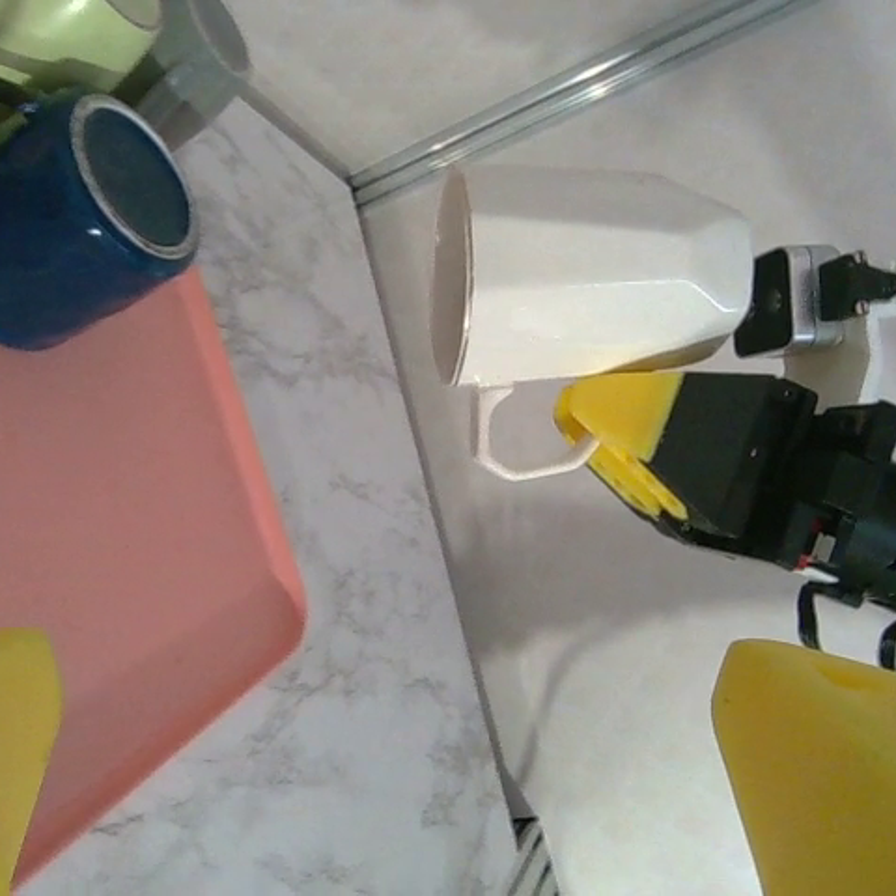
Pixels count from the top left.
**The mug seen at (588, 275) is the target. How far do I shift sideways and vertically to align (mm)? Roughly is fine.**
66 mm to the right, 2 mm up

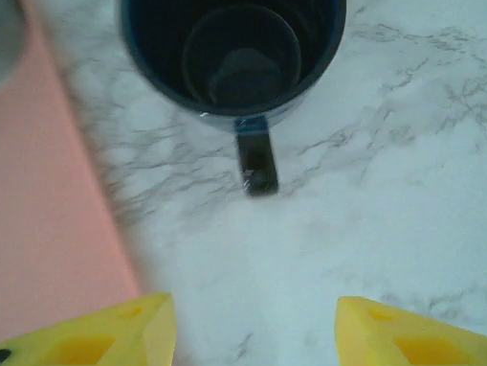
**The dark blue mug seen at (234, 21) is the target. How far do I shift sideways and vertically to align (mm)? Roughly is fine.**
14 mm to the left, 57 mm up

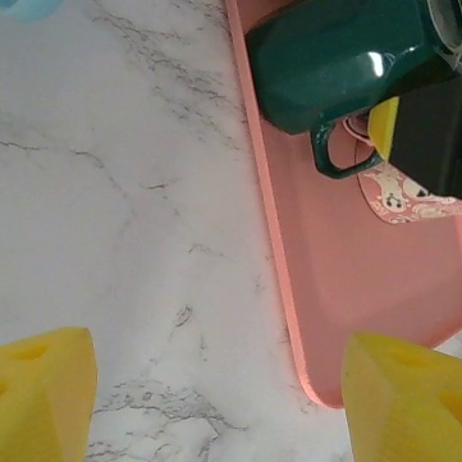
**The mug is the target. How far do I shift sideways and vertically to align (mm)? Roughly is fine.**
72 mm to the right, 11 mm up

